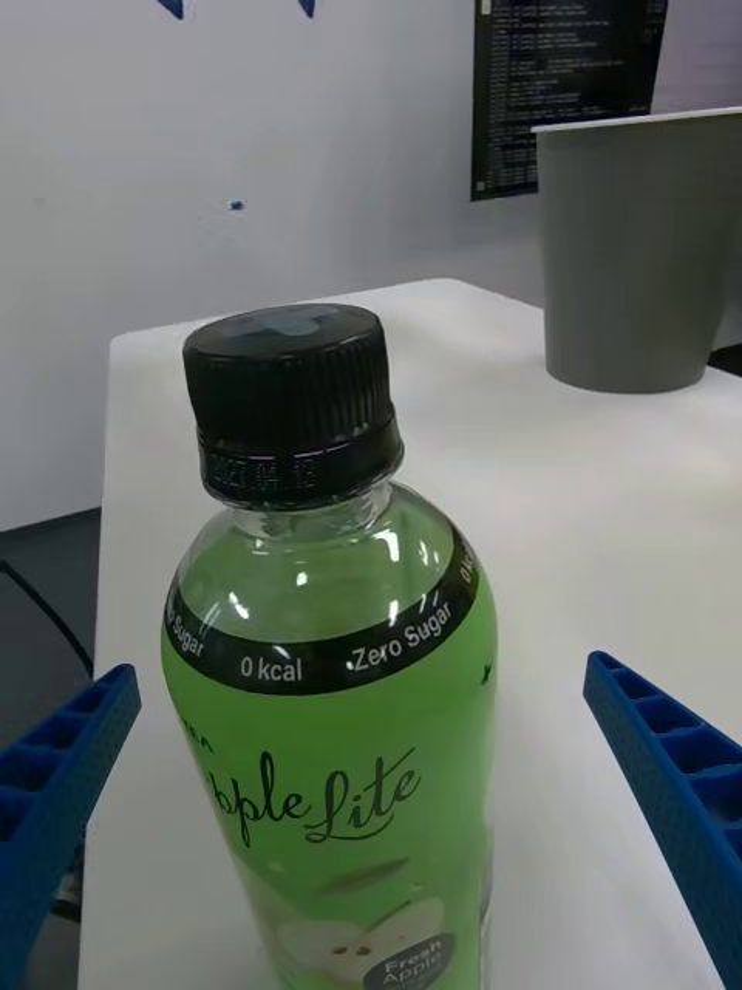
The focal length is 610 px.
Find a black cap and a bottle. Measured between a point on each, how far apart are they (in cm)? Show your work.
Black cap: pixel (286, 407), depth ≈ 8.1 cm
Bottle: pixel (331, 665), depth ≈ 8.8 cm
Difference across the image ≈ 3.7 cm
Depth difference = 8.8 - 8.1 = 0.7 cm
Total distance = √(difference across the image² + depth difference²) = √(3.7² + 0.7²) = 3.8 cm
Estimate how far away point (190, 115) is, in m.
1.543
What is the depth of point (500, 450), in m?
0.504
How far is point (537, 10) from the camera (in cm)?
142.9
